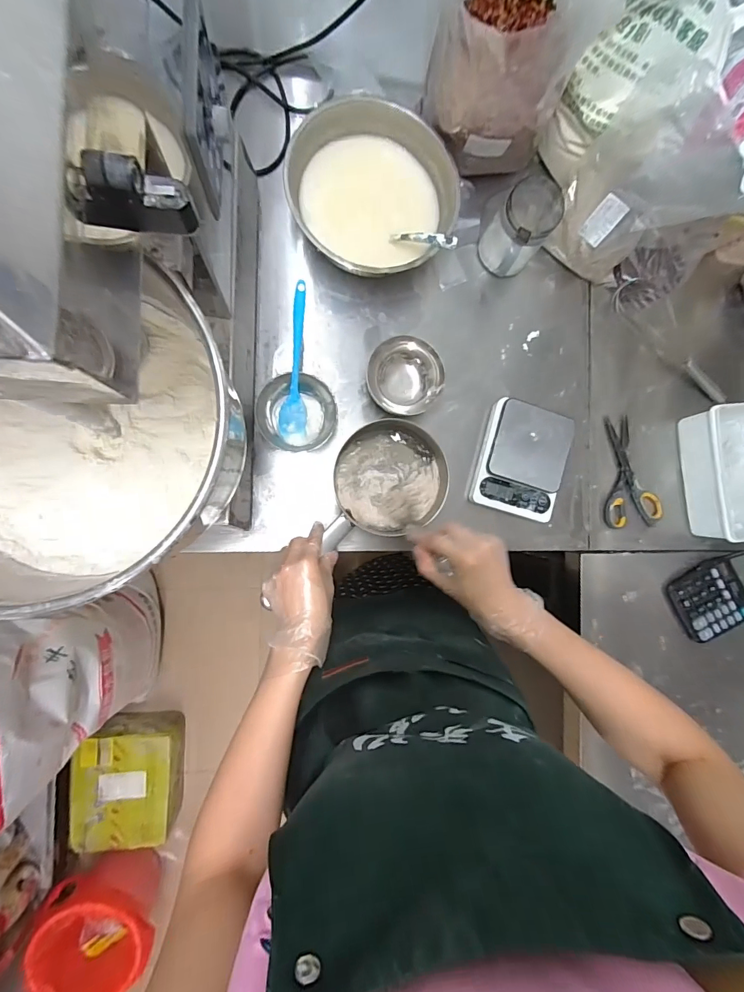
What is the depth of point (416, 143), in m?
0.538
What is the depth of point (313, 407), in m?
0.562
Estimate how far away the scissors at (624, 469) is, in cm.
68.5
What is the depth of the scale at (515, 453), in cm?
63.9
